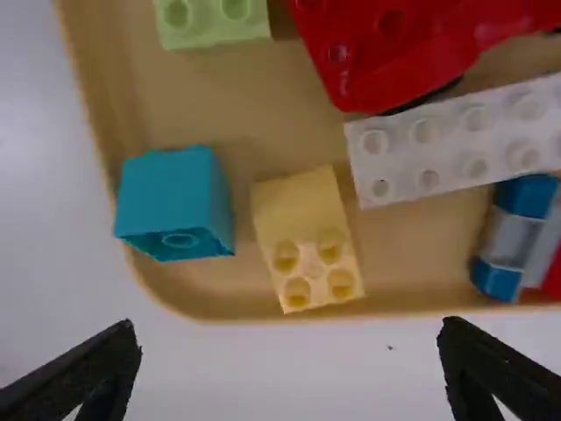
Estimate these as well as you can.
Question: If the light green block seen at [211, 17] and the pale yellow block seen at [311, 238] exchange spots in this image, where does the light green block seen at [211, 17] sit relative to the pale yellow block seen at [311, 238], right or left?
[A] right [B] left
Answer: A

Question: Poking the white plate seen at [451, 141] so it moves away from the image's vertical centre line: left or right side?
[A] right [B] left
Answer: B

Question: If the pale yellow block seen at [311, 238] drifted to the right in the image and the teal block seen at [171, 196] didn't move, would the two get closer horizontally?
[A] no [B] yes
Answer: A

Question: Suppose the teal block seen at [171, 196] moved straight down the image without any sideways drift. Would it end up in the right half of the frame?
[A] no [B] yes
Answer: A

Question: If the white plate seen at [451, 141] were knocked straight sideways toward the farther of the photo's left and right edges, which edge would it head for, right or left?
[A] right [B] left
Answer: B

